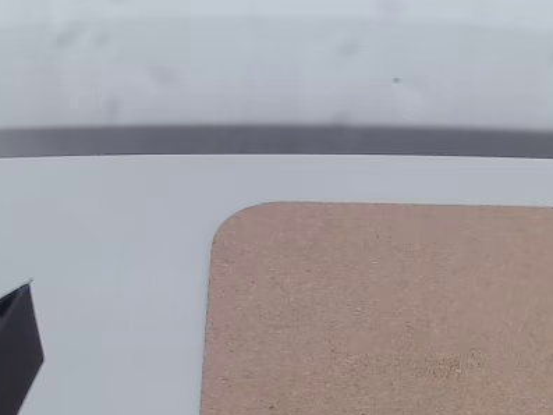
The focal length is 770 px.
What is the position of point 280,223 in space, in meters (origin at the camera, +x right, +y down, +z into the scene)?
(0.002, 0.010, 0.463)

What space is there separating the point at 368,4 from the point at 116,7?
0.242 metres

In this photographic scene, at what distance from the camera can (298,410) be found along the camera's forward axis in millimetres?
379

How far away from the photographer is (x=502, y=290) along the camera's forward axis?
0.429 m

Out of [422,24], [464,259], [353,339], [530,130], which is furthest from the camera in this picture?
[530,130]

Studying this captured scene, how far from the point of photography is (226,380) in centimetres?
39.2

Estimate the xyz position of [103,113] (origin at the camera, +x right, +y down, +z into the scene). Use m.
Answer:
(-0.186, -0.102, 0.803)

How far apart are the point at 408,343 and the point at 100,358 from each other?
167 mm

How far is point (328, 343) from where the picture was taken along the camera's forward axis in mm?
406

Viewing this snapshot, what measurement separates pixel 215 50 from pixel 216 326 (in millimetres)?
398

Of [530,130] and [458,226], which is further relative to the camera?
[530,130]

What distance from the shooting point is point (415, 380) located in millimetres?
389

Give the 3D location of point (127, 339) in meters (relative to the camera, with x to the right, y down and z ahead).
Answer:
(-0.082, 0.071, 0.410)

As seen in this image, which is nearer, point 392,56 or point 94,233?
point 94,233

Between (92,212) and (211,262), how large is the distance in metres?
0.087

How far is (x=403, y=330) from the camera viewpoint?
0.411m

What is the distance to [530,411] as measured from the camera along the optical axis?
0.375 meters

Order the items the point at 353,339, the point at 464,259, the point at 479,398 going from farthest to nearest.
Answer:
1. the point at 464,259
2. the point at 353,339
3. the point at 479,398

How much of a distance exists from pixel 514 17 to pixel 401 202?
13.17 inches

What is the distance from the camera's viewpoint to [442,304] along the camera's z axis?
0.423 meters

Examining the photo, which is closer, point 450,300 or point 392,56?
point 450,300

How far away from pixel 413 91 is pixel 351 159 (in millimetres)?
306

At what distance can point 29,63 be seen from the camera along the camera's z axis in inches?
29.54
